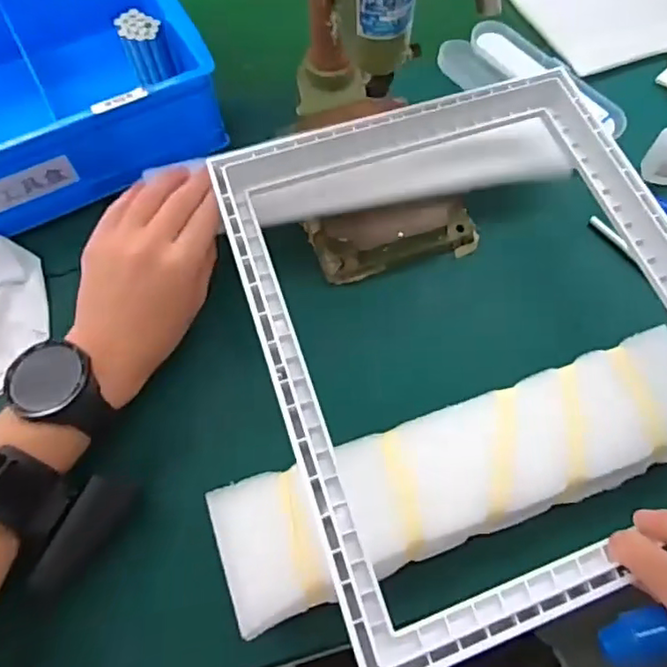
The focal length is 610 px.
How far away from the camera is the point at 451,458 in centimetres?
38.8

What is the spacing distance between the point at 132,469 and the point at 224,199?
18.4 centimetres

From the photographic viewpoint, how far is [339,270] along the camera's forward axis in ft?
1.532

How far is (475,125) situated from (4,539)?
400mm

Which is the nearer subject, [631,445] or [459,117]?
[631,445]

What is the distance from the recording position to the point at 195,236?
0.410 metres

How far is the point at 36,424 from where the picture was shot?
38.2 centimetres

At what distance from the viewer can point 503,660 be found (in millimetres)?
511

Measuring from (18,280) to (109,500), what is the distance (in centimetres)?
18.6

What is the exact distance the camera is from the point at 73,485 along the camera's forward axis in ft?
1.283

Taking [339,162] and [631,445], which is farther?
[339,162]

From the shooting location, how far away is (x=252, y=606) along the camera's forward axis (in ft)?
1.157

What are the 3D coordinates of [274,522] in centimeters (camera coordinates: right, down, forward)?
(-3.2, 11.0, 37.7)

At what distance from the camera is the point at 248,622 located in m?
0.350

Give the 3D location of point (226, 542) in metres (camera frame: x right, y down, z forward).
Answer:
(-0.058, 0.118, 0.369)

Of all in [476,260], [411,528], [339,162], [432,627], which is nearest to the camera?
[432,627]

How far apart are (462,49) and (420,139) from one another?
0.172 meters

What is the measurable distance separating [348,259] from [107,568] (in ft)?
0.841

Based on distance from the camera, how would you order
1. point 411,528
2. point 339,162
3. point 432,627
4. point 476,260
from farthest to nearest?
point 476,260, point 339,162, point 411,528, point 432,627

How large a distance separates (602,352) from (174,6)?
41.5 cm

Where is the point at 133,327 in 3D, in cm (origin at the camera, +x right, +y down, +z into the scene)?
(-12.5, -0.6, 40.3)

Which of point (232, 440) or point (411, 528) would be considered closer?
point (411, 528)

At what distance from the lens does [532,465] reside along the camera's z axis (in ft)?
1.242
